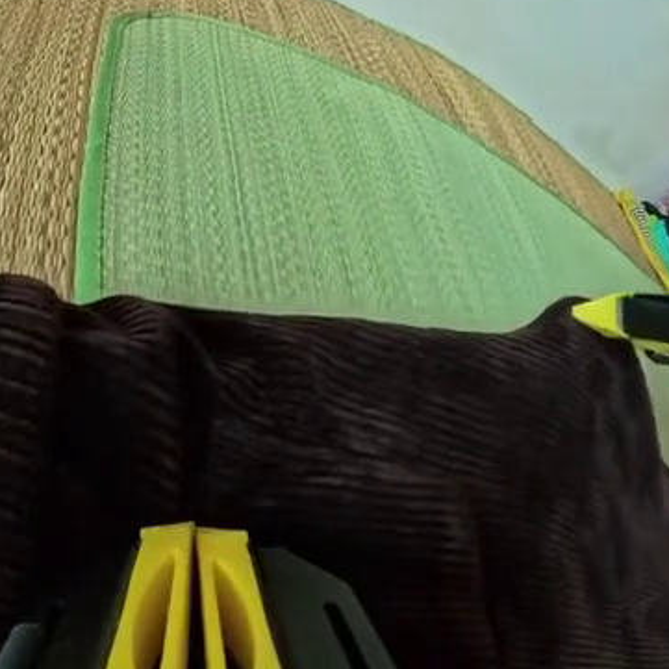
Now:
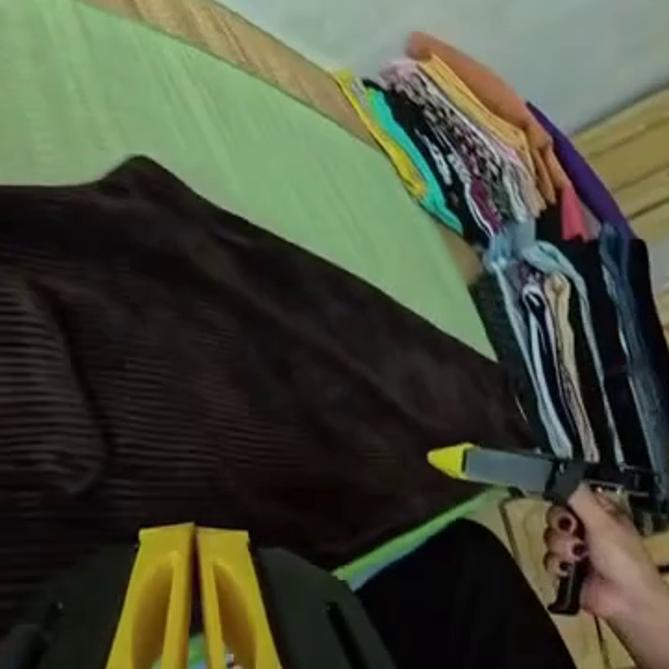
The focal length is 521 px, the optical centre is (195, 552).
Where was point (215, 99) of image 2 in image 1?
[539, 230]
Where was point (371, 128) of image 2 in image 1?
[652, 260]
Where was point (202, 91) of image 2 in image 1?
[528, 220]
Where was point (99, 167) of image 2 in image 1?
[464, 317]
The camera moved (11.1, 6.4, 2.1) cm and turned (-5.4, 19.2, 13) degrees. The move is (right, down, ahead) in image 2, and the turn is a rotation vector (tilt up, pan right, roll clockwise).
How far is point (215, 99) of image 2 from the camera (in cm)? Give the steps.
Same point in image 1: (539, 230)
Lens distortion: too large to triangulate
Depth by eye: about 48.4 cm
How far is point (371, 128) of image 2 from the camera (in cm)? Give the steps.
Same point in image 1: (652, 260)
Lens distortion: too large to triangulate
Depth by eye: about 83.4 cm
